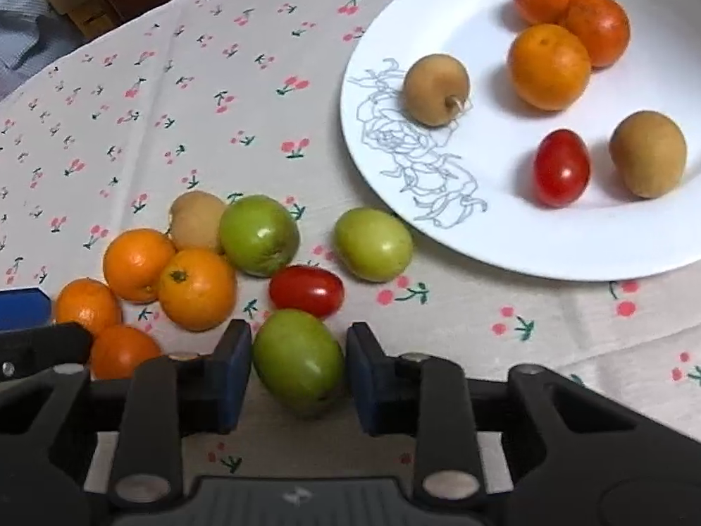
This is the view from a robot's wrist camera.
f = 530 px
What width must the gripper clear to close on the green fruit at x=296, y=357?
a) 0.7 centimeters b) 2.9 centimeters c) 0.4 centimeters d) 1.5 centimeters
b
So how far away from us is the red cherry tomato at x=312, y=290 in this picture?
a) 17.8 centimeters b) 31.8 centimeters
a
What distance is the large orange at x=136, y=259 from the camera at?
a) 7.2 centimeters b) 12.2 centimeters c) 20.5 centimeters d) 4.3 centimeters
c
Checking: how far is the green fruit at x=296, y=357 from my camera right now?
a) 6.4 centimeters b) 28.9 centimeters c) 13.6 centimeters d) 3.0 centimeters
c
